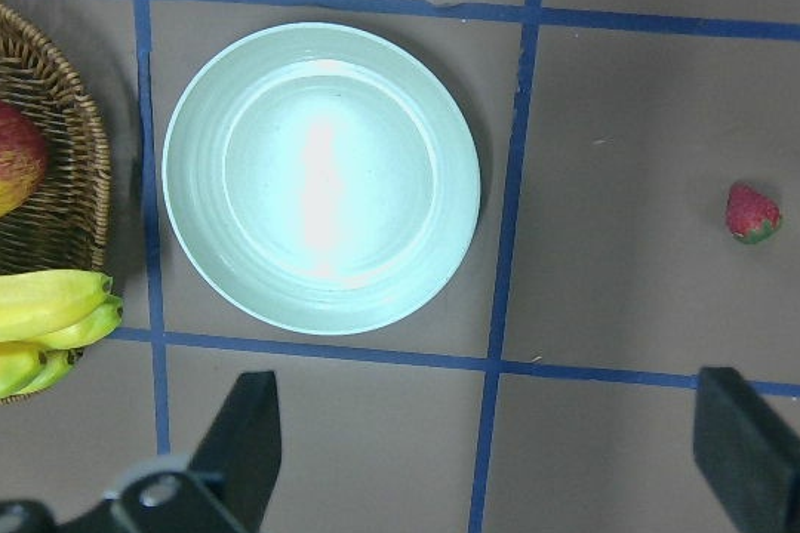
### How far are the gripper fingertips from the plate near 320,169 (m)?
0.301

